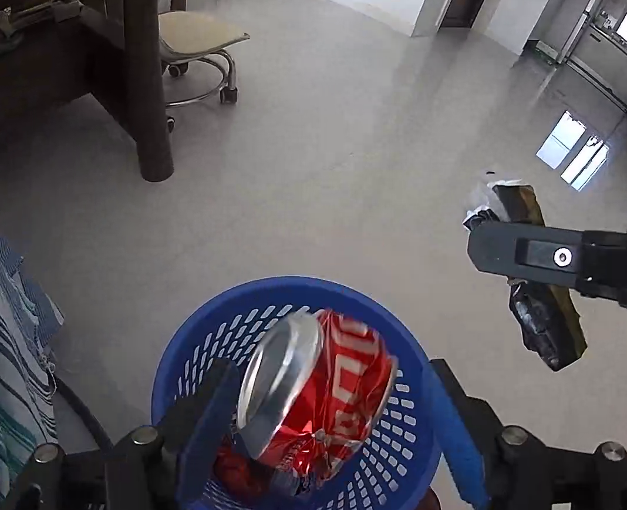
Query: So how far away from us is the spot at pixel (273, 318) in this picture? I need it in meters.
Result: That's 0.378 m.
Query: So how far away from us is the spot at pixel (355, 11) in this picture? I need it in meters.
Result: That's 1.780 m.
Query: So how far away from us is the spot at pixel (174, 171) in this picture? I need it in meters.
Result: That's 0.723 m.
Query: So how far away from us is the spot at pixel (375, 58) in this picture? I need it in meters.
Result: That's 1.338 m.
